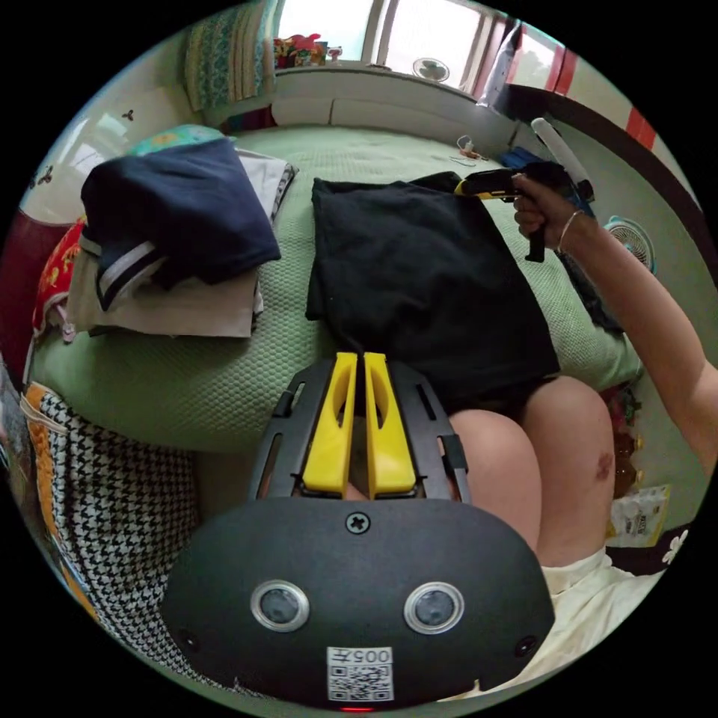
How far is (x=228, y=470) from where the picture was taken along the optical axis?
54.7cm

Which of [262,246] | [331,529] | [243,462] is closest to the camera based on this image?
[331,529]

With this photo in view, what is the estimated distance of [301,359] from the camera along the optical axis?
22.2cm

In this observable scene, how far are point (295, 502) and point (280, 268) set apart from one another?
0.921 ft

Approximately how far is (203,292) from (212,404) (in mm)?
122

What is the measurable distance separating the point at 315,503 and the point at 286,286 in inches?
10.03

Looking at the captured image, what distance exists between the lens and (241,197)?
0.575ft

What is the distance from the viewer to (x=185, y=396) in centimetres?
18.9

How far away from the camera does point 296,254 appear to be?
0.264m

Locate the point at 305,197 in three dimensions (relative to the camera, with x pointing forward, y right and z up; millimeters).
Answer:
(302, -104, 308)

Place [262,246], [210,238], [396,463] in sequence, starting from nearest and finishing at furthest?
1. [396,463]
2. [210,238]
3. [262,246]

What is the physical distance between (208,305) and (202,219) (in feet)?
0.295

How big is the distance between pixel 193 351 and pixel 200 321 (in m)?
0.046

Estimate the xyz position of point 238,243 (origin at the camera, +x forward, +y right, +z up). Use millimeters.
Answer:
(172, -127, 125)

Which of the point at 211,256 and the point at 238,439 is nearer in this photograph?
the point at 211,256

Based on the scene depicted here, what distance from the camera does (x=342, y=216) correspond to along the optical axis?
264 millimetres

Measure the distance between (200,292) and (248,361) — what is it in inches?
3.73

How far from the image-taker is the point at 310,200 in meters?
0.299

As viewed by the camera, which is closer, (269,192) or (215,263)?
(215,263)

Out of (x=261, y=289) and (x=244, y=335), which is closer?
(x=244, y=335)

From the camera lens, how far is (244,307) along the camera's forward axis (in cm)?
20.4

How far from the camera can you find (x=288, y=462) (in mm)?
65

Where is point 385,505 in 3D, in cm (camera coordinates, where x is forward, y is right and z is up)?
(5.0, 0.7, -3.9)
